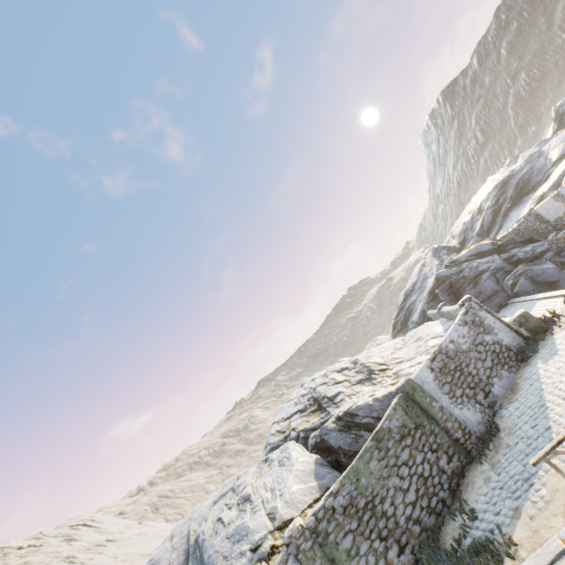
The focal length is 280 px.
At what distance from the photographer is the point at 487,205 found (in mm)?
29422

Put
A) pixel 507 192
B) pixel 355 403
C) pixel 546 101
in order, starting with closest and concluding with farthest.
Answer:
pixel 355 403, pixel 507 192, pixel 546 101

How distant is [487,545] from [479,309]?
31.1 ft

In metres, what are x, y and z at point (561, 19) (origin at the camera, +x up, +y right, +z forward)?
(66.01, 70.22, 71.00)

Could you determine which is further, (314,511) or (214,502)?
(214,502)

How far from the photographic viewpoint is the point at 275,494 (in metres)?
11.0

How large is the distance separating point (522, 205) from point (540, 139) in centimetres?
6956

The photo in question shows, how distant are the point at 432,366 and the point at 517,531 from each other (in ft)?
18.5

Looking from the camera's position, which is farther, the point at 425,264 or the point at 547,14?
the point at 547,14

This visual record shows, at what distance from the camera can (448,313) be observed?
18.2m

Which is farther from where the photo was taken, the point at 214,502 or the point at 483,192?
the point at 483,192

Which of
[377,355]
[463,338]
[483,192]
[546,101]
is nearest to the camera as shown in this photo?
[463,338]

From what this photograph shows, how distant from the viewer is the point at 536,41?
77062mm

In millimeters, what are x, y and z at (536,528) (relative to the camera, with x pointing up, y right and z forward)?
(-5501, 5678, 6320)

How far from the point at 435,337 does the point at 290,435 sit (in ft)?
36.7

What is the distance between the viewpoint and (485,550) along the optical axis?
262 inches

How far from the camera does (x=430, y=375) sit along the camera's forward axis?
11469mm

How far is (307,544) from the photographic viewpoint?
8.24 meters

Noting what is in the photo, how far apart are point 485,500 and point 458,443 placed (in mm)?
2160

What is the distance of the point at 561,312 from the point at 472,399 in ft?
20.1

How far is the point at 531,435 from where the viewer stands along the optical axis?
27.9ft

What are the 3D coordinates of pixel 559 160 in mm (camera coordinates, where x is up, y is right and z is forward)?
(10773, 24385, 24891)

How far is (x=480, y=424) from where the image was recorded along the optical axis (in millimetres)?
10633
